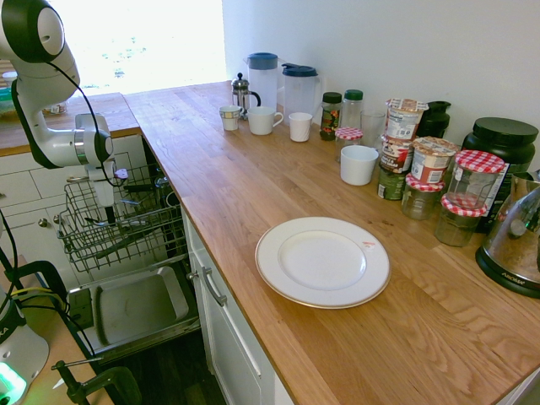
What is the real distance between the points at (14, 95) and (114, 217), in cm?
45.2
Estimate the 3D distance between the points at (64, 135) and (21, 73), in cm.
21.5
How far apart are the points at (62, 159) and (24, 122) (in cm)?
12.0
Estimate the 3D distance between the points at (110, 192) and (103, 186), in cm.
2.7
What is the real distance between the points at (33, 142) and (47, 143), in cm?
3.0
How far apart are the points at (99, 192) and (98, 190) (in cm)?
0.8
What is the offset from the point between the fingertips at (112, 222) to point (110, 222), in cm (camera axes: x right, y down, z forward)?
0.0, -0.1, -1.1
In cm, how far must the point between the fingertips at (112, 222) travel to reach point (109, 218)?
2.3
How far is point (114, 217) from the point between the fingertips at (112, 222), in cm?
2.6
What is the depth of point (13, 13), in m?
0.469
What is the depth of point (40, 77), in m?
0.638
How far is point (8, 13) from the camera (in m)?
0.467
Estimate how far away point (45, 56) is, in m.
0.524
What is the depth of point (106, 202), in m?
0.936
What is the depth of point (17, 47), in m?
0.493
